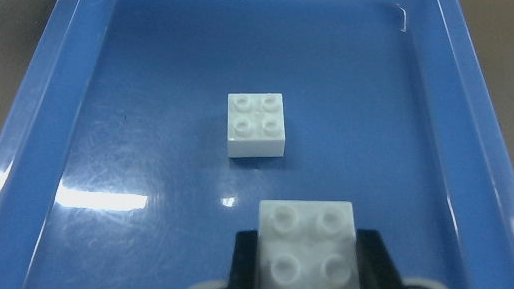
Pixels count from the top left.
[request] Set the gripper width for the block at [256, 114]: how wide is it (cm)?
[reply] 3.1cm.
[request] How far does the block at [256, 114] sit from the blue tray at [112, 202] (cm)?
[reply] 9.1cm.
